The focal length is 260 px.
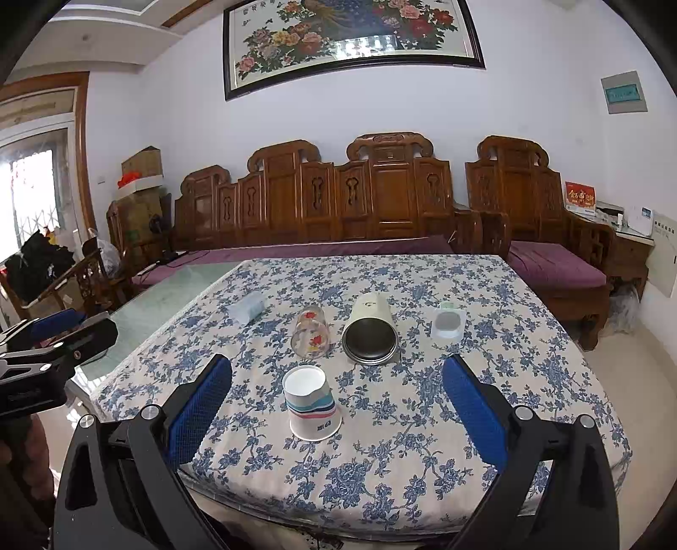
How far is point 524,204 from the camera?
1234 millimetres

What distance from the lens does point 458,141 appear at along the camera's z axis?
128.8cm

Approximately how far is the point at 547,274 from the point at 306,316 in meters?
0.989

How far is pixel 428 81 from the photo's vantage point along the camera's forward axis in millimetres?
1167

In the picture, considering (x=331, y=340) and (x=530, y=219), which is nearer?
(x=331, y=340)

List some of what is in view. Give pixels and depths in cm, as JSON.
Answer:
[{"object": "blue-flowered tablecloth", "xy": [423, 457], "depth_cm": 25.1}]

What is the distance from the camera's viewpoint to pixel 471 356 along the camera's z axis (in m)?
0.401

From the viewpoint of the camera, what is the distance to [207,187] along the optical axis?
1747 mm

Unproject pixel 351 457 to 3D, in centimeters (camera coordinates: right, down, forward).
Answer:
(1.7, 21.0, 26.8)

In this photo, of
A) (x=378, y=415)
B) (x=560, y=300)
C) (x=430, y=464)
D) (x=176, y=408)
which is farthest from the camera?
(x=560, y=300)

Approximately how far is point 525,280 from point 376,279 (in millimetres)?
655

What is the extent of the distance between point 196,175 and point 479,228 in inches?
78.40

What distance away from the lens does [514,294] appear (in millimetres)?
563

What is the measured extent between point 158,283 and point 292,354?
851 mm

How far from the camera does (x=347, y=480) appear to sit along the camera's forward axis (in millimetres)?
237

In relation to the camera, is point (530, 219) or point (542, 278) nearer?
point (542, 278)

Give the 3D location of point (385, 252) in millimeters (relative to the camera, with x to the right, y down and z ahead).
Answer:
(239, -161, 1276)

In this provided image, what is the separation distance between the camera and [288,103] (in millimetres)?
1418
